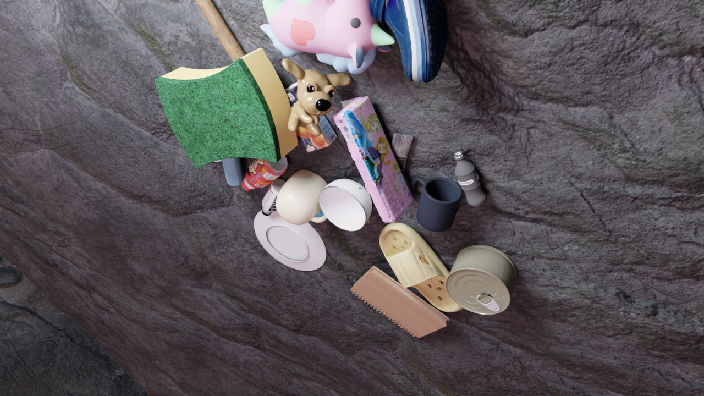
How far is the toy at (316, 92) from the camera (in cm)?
87.6
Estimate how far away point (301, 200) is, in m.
1.038
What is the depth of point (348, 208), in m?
1.014
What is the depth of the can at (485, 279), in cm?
101.6
